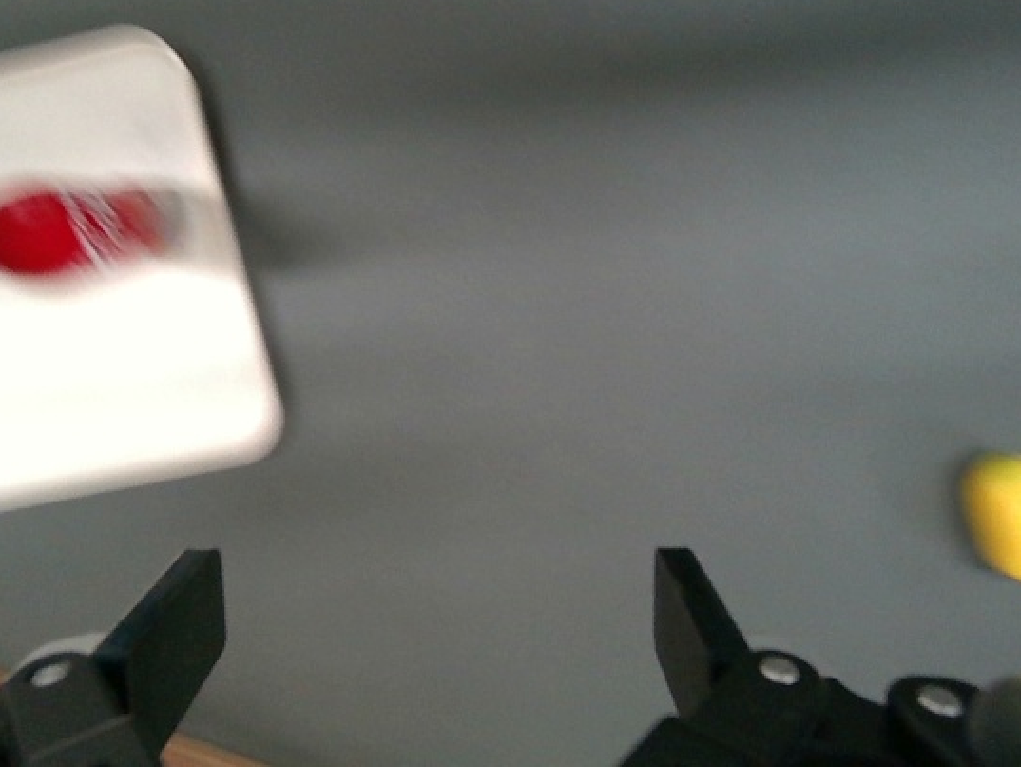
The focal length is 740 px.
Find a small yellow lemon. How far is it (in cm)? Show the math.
Pixel: (1020, 520)
Edges: (1015, 453), (1015, 579)
Apparent span = 579 − 453 = 126 px
Actual span ≈ 7.5 cm
Depth = focal length × actual span / apparent span = 740 × 7.5 / 126 = 44.0 cm
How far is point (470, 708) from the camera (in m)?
0.503
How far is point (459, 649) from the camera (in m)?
0.496
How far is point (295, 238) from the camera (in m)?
0.456
